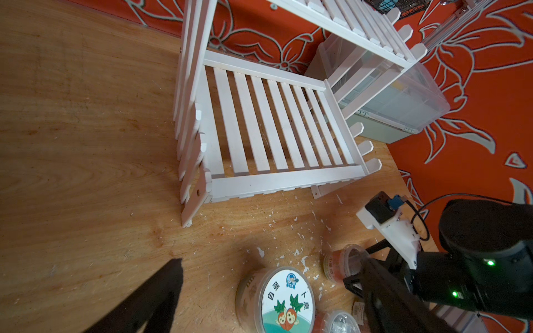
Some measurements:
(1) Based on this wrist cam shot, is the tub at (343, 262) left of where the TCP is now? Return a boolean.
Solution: false
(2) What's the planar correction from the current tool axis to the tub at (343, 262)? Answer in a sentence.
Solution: Move the gripper 0.135 m right and 0.222 m down.
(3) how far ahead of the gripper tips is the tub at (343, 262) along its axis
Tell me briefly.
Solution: Estimated 0.164 m.
